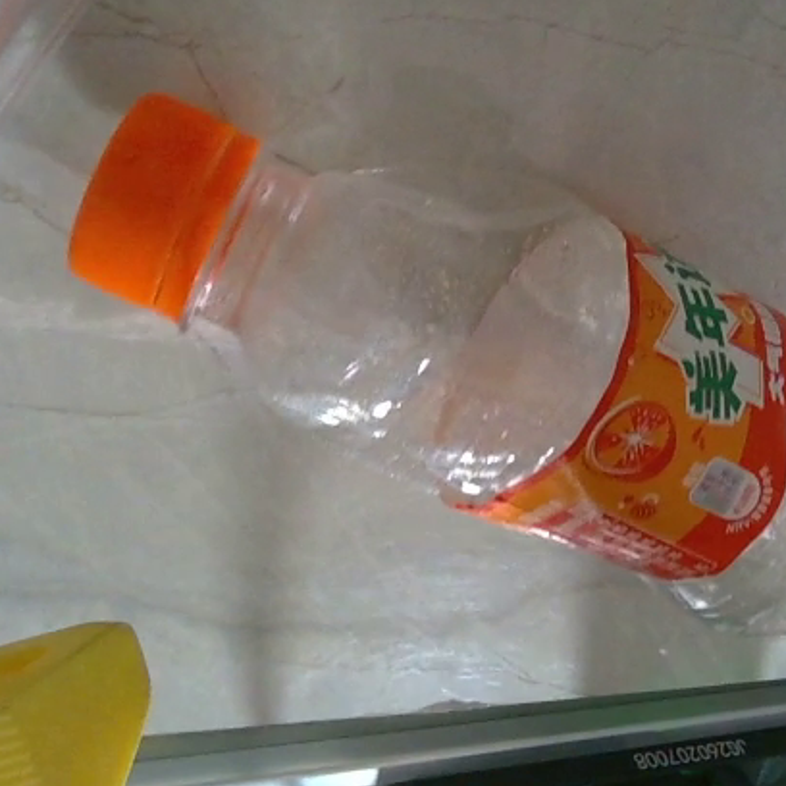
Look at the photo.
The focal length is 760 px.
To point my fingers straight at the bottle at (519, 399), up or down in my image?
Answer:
Up.
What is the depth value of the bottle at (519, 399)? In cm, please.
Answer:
10 centimeters.
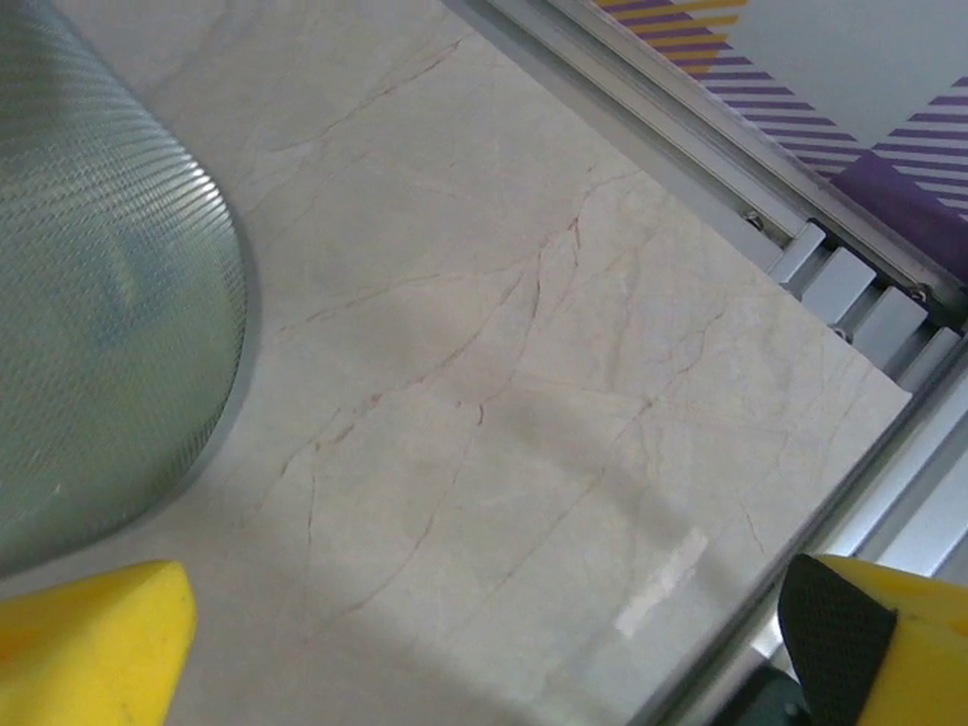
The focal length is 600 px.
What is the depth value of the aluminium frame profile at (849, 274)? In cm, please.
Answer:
28 centimeters.
